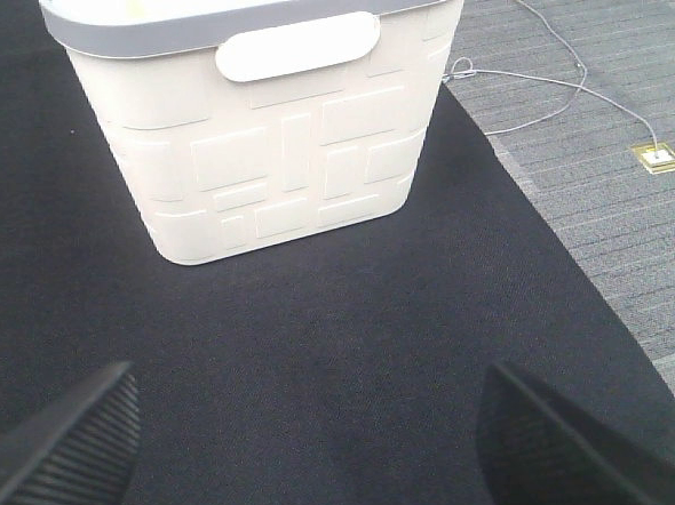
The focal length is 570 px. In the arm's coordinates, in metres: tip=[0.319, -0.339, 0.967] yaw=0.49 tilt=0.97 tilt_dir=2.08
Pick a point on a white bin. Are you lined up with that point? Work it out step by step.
White bin: pixel (264, 122)
Where the gripper would land if it went straight down: below the image
Gap right in the image ≈ -0.026 m
Gap up in the image ≈ 0.217 m
Image right, in the arm's axes = (cos(yaw), sin(yaw)) = (cos(0.49), sin(0.49)) = (0.882, 0.471)
Image up, in the arm's axes = (-sin(yaw), cos(yaw)) = (-0.471, 0.882)
Move = gap right × image right + gap up × image up = -0.026 × (0.882, 0.471) + 0.217 × (-0.471, 0.882) = (-0.125, 0.179) m
Goal = tip + move = (0.319, -0.339) + (-0.125, 0.179) = (0.194, -0.160) m
Distance to move = √((-0.125)² + 0.179²) = 0.218 m
Lined up (within 0.02 m)? 0.218 ≥ 0.02, so no
